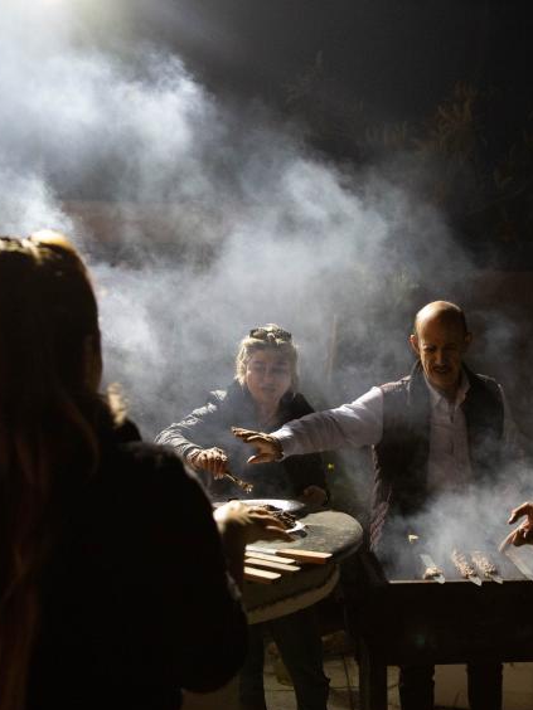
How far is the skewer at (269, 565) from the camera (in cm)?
253.3
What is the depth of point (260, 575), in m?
2.404
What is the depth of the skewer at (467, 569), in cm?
375.3
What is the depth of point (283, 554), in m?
2.627
